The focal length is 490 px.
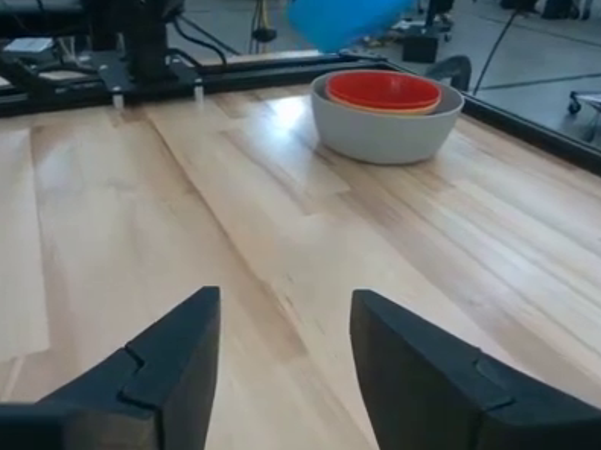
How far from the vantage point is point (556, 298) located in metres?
0.361

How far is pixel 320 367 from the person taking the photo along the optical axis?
288mm

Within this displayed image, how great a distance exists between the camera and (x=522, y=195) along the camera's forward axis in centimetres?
48.5

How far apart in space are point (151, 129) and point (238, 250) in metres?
0.256

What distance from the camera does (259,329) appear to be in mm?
308

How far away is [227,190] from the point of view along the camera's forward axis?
1.482ft

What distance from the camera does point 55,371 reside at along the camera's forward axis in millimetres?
264

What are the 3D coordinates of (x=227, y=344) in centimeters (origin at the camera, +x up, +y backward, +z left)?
(-7.2, -29.4, 4.4)

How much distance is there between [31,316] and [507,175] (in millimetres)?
449

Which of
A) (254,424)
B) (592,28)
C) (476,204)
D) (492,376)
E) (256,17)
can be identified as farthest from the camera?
(592,28)

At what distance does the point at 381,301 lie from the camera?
10.0 cm

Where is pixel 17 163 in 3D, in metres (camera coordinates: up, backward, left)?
(0.062, -0.465, 0.283)

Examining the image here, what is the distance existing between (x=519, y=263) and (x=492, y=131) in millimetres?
279

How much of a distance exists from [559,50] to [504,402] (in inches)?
213.91

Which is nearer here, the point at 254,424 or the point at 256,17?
the point at 254,424

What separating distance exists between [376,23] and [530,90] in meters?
3.757

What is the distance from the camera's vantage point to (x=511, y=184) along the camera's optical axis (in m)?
0.502

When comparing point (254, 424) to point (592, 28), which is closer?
point (254, 424)

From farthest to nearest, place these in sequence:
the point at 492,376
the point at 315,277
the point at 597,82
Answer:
the point at 597,82, the point at 315,277, the point at 492,376

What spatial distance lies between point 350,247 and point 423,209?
0.095 m

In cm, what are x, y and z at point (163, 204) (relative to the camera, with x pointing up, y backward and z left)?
(1.8, -42.2, 12.0)

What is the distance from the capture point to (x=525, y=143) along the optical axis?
596 millimetres

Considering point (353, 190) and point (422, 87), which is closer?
point (353, 190)
